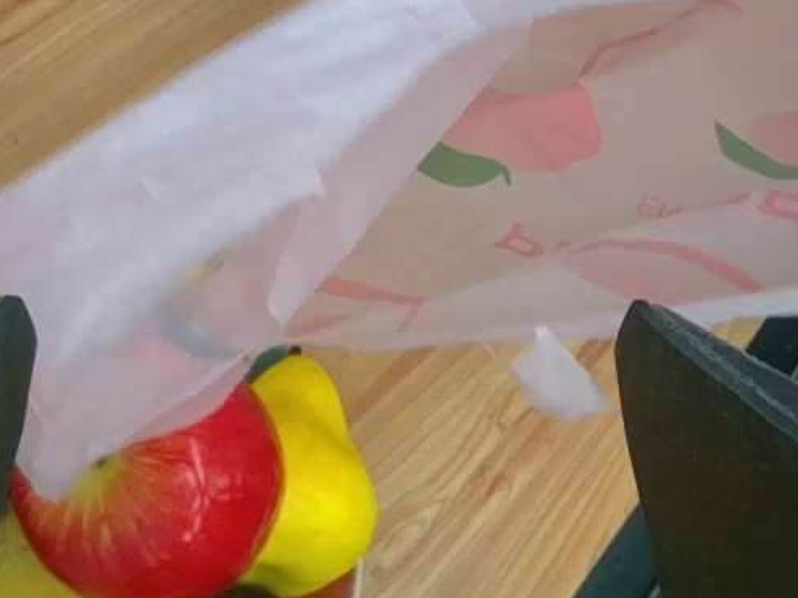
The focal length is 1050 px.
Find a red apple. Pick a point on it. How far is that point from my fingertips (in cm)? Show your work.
Where the fingertips would meet: pixel (324, 333), depth ~ 14.9 cm
Red apple: pixel (145, 539), depth ~ 27.9 cm
Forward = object depth - fingertip depth = 27.9 - 14.9 = 13.0 cm
Right of the fingertips ~ -4.8 cm
Down from the fingertips ~ 7.2 cm
Straight-line distance = sqrt(forward**2 + right**2 + down**2) = sqrt(13.0**2 + (-4.8)**2 + 7.2**2) = 15.6 cm
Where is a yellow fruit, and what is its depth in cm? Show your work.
Position in the image: (324, 523)
Edge pixels: (310, 592), (316, 365)
Size in pixels = sqrt((316 - 310)**2 + (592 - 365)**2) = 227 px
True size ~ 8.1 cm
Distance from the camera = focal length * true size / size in pixels = 1050 * 8.1 / 227 = 37.5 cm
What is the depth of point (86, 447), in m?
0.250
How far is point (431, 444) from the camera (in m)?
0.468
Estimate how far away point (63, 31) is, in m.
0.476
